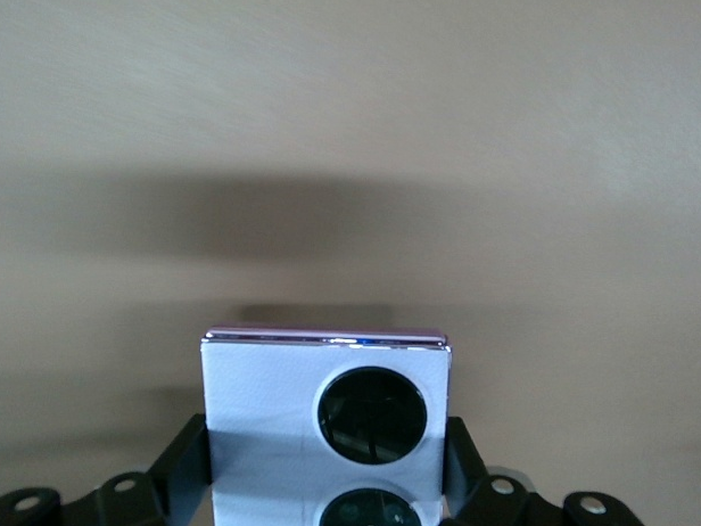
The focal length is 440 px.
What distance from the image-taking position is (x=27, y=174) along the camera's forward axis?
5.65 inches

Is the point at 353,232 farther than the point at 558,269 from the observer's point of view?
No

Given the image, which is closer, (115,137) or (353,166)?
(115,137)

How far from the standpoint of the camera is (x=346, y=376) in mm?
127

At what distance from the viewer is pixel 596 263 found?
0.683 feet

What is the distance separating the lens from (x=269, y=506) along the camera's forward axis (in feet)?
0.454

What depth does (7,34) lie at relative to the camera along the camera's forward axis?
133mm

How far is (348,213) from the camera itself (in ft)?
0.567

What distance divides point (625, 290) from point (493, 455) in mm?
106

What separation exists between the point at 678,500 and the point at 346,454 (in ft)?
0.859

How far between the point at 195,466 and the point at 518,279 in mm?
150

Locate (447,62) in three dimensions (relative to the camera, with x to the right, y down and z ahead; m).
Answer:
(0.037, -0.076, 0.167)

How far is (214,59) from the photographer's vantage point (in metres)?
0.148

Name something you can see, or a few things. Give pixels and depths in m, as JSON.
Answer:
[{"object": "lilac-white flip phone", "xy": [326, 425], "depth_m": 0.131}]

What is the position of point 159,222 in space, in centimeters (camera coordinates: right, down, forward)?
(-6.8, -1.4, 15.7)

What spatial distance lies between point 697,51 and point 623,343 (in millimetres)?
139

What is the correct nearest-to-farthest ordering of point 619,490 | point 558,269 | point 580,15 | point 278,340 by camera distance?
point 278,340, point 580,15, point 558,269, point 619,490

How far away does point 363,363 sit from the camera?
0.419 feet
